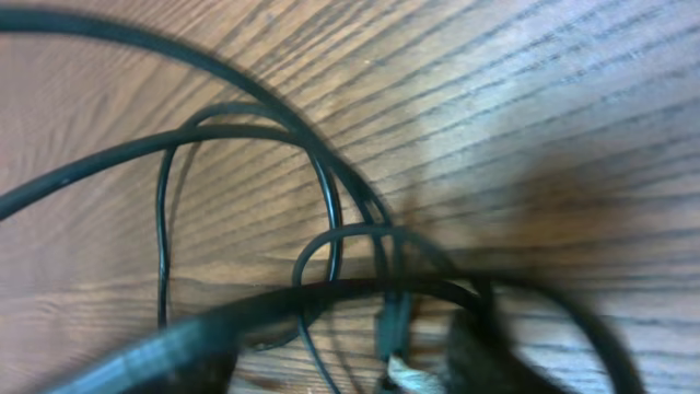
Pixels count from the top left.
<question>closer to camera: the spot at pixel (625, 173) or the spot at pixel (25, 87)? Answer in a sentence.</question>
<answer>When the spot at pixel (625, 173) and the spot at pixel (25, 87) are compared by distance to the camera, the closer is the spot at pixel (625, 173).</answer>
<question>closer to camera: the spot at pixel (275, 141) or the spot at pixel (131, 200)? Answer in a sentence.</question>
<answer>When the spot at pixel (275, 141) and the spot at pixel (131, 200) are compared by distance to the camera, the closer is the spot at pixel (275, 141).</answer>
<question>closer to camera: the spot at pixel (213, 87) or the spot at pixel (552, 106)? Answer in a sentence.</question>
<answer>When the spot at pixel (213, 87) and the spot at pixel (552, 106) are compared by distance to the camera, the closer is the spot at pixel (552, 106).</answer>
<question>The spot at pixel (483, 102) is how far from the camera? Answer in a sentence.</question>
<answer>Relative to the camera, the spot at pixel (483, 102) sits at a depth of 4.5 inches.</answer>
<question>Using depth, how far is the spot at pixel (625, 173) from the spot at pixel (275, 141)? Answer in a sentence.</question>
<answer>Measured in 3D, the distance from the spot at pixel (625, 173) to the spot at pixel (275, 141) is 5.0 inches.</answer>
